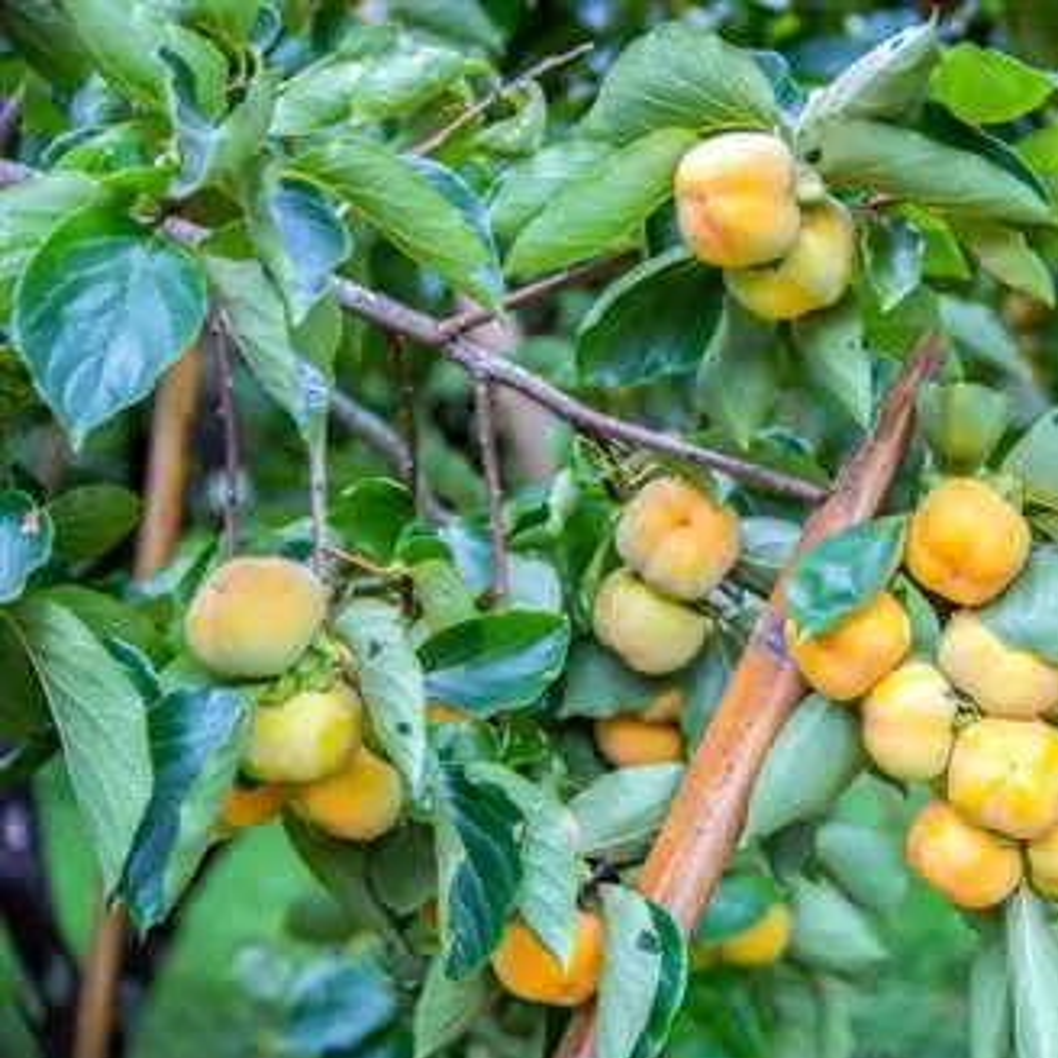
Width-wise, the yellow persimmon at pixel (256,617) comes in at 0.2 feet.
Physically, the green leaf at pixel (920,172) is about 0.4 feet in length.
As the crow flies, the thin twig at pixel (227,443) to the yellow persimmon at pixel (256,617) is 0.4 feet.
